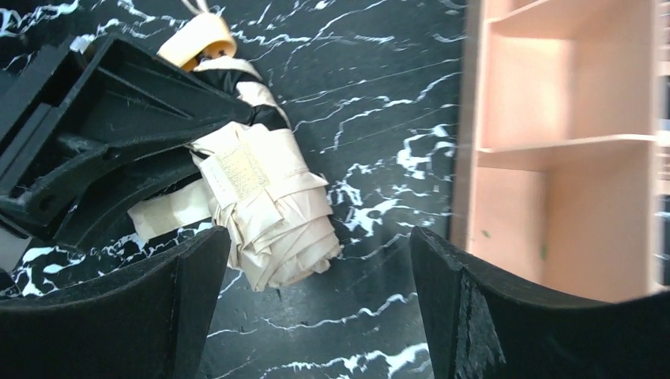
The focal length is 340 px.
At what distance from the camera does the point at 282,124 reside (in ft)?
0.69

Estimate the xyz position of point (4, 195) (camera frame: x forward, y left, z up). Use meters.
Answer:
(0.132, 0.129, -0.001)

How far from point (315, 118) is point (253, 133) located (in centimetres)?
6.5

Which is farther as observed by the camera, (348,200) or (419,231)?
(348,200)

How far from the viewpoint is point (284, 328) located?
0.780ft

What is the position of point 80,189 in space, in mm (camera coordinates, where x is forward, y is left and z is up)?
(160, 121, 1)

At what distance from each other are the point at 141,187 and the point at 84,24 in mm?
177

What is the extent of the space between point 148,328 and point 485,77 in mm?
218

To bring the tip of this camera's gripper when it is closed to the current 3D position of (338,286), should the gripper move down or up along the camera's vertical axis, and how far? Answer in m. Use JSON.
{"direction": "down", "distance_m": 0.047}

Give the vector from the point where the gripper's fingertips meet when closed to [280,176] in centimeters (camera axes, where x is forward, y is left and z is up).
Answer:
(4.9, 2.4, 2.7)

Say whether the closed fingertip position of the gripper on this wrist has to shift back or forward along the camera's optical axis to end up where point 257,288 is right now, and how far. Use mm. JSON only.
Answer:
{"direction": "forward", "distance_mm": 45}

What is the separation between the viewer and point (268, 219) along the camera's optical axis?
0.19 meters

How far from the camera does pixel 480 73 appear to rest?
0.20 m

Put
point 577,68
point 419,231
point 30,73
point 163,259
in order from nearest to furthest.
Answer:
point 163,259, point 419,231, point 30,73, point 577,68

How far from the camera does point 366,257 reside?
0.778 ft

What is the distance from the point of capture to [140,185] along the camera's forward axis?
7.96 inches

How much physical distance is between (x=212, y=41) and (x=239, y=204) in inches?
4.23

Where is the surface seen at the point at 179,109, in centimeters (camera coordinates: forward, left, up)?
(18.8, 8.6, 4.6)

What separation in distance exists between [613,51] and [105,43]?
0.26 m

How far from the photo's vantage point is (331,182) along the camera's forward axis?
244mm

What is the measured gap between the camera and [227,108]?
0.20m

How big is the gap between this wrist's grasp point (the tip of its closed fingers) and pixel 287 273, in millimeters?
55

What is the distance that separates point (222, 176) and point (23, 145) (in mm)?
85

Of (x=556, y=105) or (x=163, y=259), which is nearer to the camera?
(x=163, y=259)

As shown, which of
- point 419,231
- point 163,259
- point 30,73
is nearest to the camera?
point 163,259

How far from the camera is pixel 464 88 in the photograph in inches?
9.16

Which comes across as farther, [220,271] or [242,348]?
[242,348]
